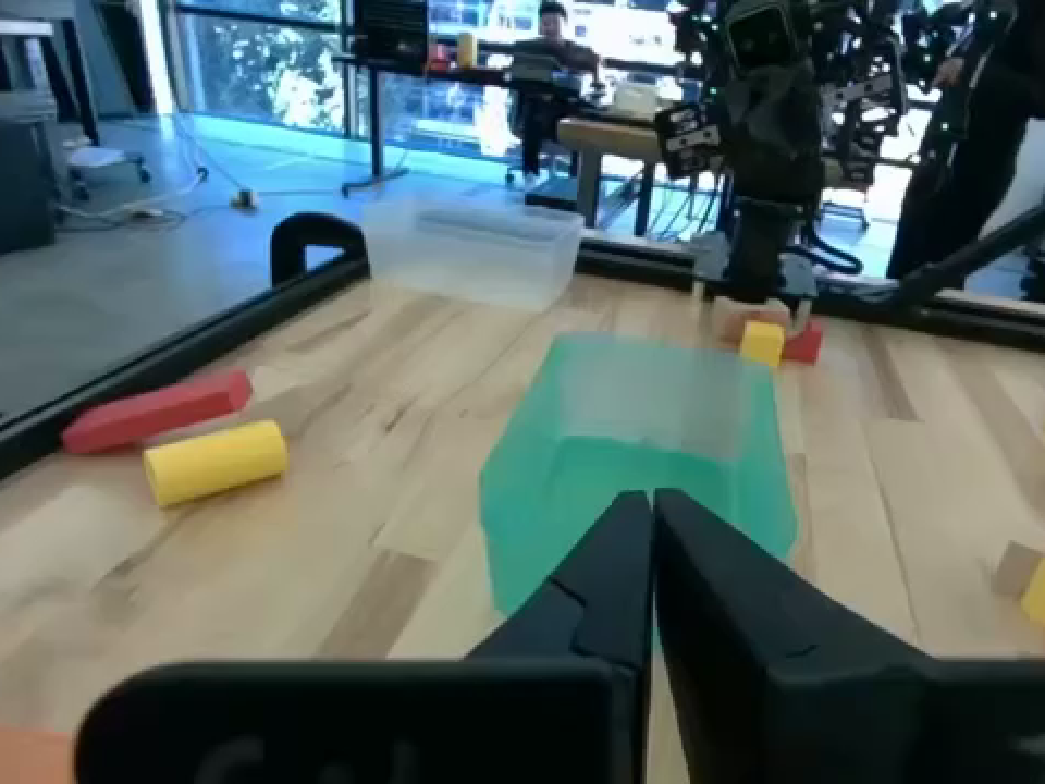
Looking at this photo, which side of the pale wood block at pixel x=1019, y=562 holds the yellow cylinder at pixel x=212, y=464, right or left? left
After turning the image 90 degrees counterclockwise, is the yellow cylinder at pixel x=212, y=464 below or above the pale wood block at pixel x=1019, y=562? below
